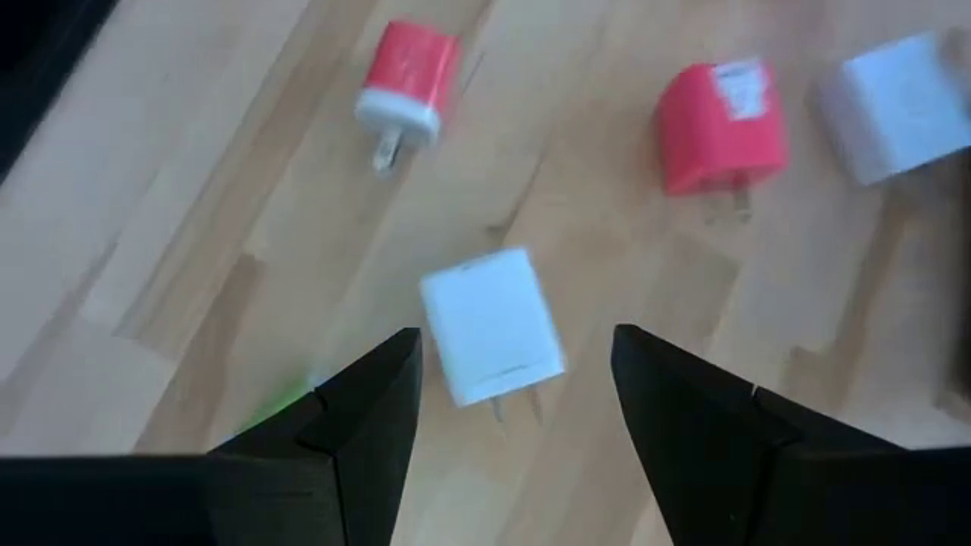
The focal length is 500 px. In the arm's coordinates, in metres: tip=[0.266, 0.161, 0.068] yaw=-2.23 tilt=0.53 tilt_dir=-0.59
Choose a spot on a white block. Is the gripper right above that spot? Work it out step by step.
White block: at (493, 331)
Where the gripper would land: (523, 357)
Offset right in the image ≈ -0.009 m
Offset up in the image ≈ 0.008 m
Image right, in the arm's axes = (cos(yaw), sin(yaw)) = (cos(-2.23), sin(-2.23)) = (-0.612, -0.790)
Image up, in the arm's axes = (-sin(yaw), cos(yaw)) = (0.790, -0.612)
Move = offset right * image right + offset up * image up = -0.009 * (-0.612, -0.790) + 0.008 * (0.790, -0.612) = (0.012, 0.002) m
Target = tip + move = (0.266, 0.161) + (0.012, 0.002) = (0.278, 0.163) m
Distance to move = sqrt(0.012^2 + 0.002^2) = 0.012 m
Lined up (within 0.02 m)? 0.012 < 0.02, so yes
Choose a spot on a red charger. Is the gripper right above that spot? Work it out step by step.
Red charger: at (719, 108)
Where the gripper would land: (523, 357)
Offset right in the image ≈ 0.067 m
Offset up in the image ≈ 0.083 m
Image right, in the arm's axes = (cos(yaw), sin(yaw)) = (cos(-2.23), sin(-2.23)) = (-0.612, -0.790)
Image up, in the arm's axes = (-sin(yaw), cos(yaw)) = (0.790, -0.612)
Move = offset right * image right + offset up * image up = 0.067 * (-0.612, -0.790) + 0.083 * (0.790, -0.612) = (0.025, -0.104) m
Target = tip + move = (0.266, 0.161) + (0.025, -0.104) = (0.291, 0.057) m
Distance to move = sqrt(0.025^2 + (-0.104)^2) = 0.107 m
Lined up (within 0.02 m)? 0.107 >= 0.02, so no
